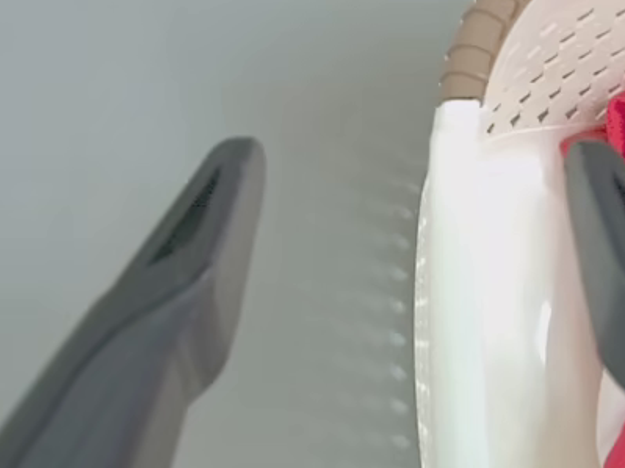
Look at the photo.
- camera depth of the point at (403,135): 12 inches
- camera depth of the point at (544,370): 11 inches
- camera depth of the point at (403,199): 12 inches
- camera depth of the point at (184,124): 12 inches
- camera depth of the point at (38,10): 12 inches
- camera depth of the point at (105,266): 12 inches
